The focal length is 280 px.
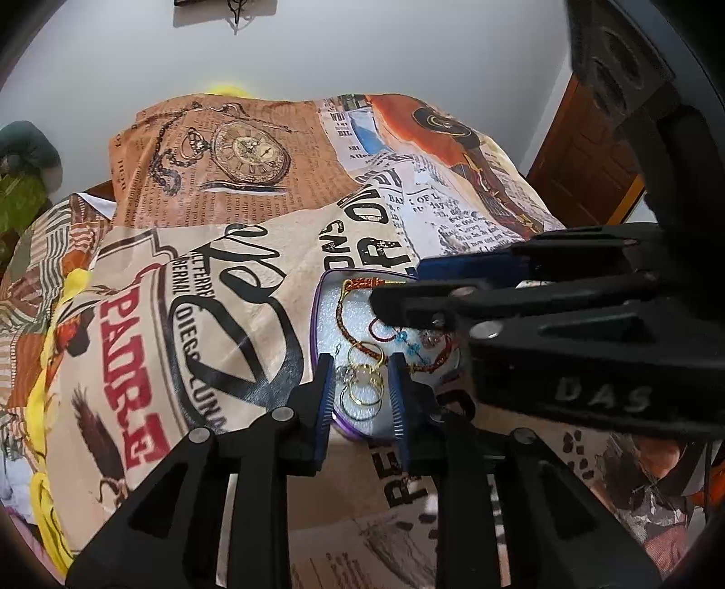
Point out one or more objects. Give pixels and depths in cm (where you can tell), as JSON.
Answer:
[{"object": "larger thin hoop", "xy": [363, 397]}, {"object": "newspaper-print cover", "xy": [204, 317], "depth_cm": 15.4}, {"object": "gold ring", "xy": [366, 358]}, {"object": "purple heart-shaped box", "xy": [318, 317], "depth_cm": 15.5}]

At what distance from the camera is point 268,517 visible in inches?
1.67

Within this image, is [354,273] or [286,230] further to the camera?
[286,230]

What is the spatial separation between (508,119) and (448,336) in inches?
77.49

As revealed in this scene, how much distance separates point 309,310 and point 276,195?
24.8 cm

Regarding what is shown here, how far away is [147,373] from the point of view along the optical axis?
0.120 metres

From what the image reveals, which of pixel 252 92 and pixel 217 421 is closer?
pixel 217 421

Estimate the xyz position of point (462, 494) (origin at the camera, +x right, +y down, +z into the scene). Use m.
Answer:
(0.022, 0.045, 0.047)

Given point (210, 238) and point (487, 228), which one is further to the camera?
point (210, 238)

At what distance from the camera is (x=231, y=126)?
13.51 inches

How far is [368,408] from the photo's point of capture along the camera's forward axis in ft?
0.439

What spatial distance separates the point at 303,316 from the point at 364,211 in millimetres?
116

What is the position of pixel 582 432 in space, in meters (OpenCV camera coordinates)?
(0.139, 0.089, 0.118)

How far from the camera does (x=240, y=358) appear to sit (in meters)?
0.148

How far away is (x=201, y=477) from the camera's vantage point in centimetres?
5.0

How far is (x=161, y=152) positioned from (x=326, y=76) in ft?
3.366

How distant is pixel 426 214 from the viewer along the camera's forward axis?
0.271 metres

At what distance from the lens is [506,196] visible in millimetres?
430
